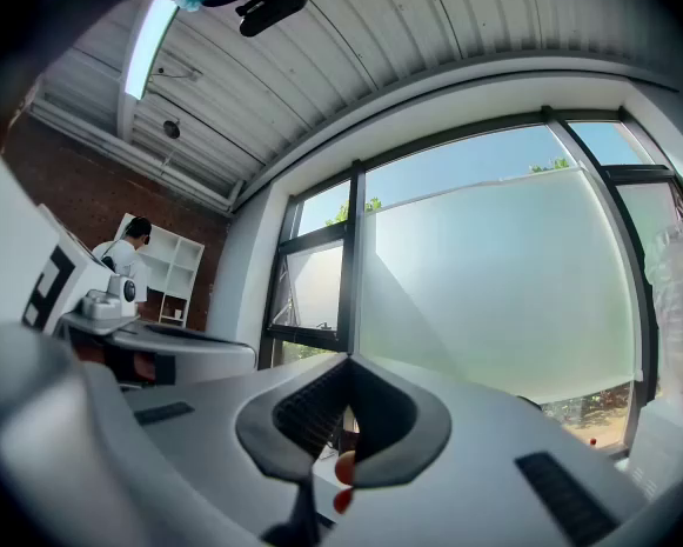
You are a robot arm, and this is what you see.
**Question:** Check which of point <389, 291> and point <499, 347> is farther from the camera.
**Answer:** point <389, 291>

**Question:** Point <235, 215> and point <219, 333>: which is further from the camera?
**Answer:** point <235, 215>

**Question:** which is nearer, point <295, 325> or point <368, 114>
**Answer:** point <368, 114>

**Question:** What's the camera depth reading for point <303, 247>? Round it.
**Answer:** 1.6 metres

